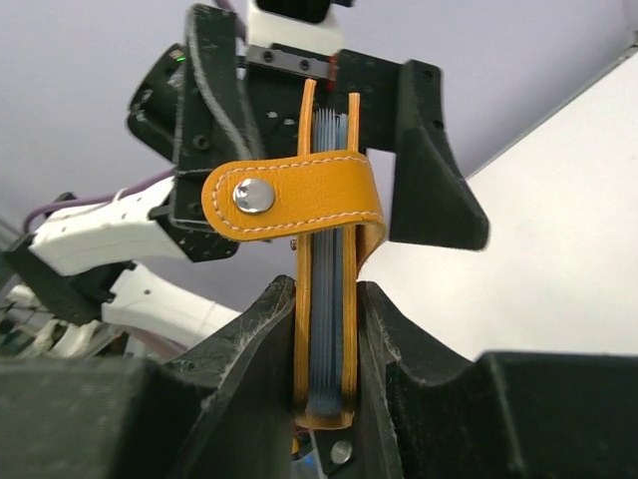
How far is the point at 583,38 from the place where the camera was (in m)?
0.751

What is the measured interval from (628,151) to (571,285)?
229 mm

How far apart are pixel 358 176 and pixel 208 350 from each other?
61 mm

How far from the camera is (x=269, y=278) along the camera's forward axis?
829 mm

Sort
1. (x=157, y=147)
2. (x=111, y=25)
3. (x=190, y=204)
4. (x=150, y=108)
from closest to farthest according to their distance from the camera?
(x=190, y=204) < (x=150, y=108) < (x=157, y=147) < (x=111, y=25)

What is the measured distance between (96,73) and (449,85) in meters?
0.556

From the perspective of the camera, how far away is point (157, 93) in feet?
0.870

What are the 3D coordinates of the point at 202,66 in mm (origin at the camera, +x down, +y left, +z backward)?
(-74, 49, -183)

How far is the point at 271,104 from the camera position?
0.231 meters

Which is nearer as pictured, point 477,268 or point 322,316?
point 322,316

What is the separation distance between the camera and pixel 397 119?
0.230m

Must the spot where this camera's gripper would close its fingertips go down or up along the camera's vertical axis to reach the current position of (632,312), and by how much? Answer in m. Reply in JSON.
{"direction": "down", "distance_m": 0.058}

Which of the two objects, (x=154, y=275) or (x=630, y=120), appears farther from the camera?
(x=630, y=120)

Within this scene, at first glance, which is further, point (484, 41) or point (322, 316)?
point (484, 41)

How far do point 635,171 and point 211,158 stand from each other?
1.898ft

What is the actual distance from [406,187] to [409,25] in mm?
575

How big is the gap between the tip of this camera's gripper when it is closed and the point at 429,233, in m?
0.066

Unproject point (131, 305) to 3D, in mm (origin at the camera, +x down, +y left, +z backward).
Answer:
(75, 212, -492)

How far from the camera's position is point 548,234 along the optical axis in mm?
565

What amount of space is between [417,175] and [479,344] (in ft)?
1.269

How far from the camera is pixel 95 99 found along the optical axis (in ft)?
2.050

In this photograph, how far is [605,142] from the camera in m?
0.606

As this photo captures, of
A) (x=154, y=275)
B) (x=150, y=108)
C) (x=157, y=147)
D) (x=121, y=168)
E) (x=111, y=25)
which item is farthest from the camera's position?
(x=121, y=168)

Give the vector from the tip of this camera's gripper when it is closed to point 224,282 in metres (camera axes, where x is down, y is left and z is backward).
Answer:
(0.064, 0.179, -0.664)

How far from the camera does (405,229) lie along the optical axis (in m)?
0.210

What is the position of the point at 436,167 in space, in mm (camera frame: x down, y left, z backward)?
(-32, -53, -191)

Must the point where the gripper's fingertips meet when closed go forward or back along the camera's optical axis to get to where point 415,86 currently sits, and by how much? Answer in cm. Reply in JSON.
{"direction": "forward", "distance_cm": 7.3}
